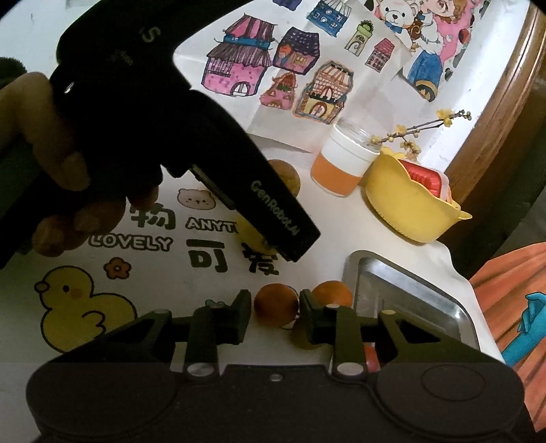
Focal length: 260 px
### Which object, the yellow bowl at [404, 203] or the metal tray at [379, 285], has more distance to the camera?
The yellow bowl

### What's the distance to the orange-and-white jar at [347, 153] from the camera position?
34.5 cm

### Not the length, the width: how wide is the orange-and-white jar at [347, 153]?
7.6 cm

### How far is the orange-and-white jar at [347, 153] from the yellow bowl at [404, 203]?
11.5 cm

